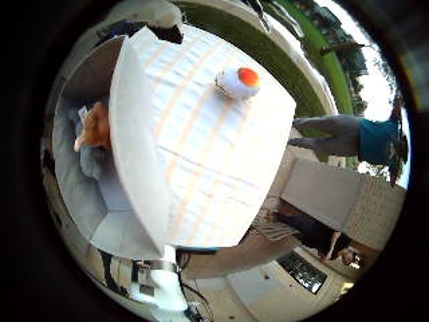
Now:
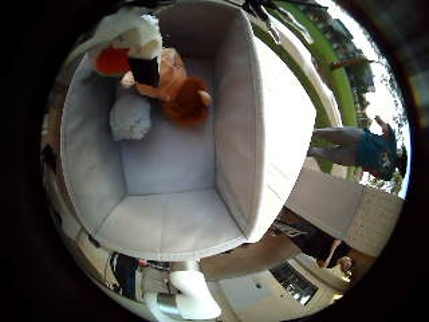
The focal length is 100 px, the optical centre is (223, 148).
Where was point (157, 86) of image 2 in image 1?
[92, 142]
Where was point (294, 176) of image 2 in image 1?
[266, 182]
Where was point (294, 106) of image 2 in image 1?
[258, 104]
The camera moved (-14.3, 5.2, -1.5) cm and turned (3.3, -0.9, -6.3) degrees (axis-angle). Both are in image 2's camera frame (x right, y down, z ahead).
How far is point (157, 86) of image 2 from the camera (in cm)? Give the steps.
Same point in image 1: (92, 142)
Lens distortion: too large to triangulate
Depth by eye ≈ 10.6 cm
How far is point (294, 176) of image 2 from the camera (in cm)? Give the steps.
Same point in image 1: (266, 182)
Lens distortion: too large to triangulate
Depth by eye ≈ 36.0 cm
